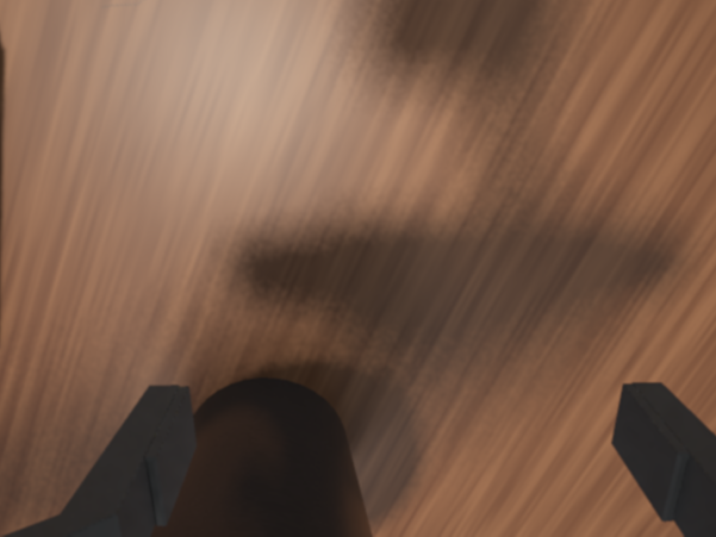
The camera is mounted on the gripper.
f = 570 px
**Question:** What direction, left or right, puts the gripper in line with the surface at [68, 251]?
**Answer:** Left.

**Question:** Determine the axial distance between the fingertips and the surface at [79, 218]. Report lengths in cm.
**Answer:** 8.3 centimeters.

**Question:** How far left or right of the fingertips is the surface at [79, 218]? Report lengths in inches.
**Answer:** 3.7 inches left.

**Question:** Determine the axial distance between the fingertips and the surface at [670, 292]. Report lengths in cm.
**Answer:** 8.7 centimeters.

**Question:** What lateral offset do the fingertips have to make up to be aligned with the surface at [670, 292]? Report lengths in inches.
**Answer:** 3.9 inches right.

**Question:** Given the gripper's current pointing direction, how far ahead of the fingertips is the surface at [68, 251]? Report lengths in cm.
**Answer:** 8.3 centimeters.

